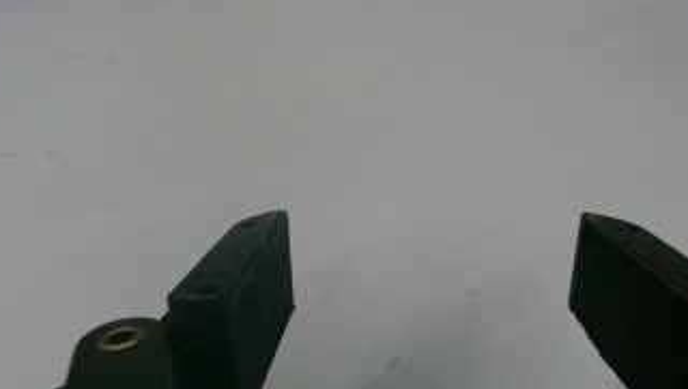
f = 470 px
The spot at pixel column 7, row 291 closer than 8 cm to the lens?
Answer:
No
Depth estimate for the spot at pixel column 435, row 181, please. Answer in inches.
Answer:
Roughly 7.2 in
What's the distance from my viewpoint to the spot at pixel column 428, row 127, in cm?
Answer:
Roughly 20.6 cm
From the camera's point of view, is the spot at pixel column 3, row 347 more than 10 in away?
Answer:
No
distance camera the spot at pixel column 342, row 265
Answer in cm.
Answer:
Roughly 15.4 cm
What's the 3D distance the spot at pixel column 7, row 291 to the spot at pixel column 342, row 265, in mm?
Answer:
Roughly 102 mm
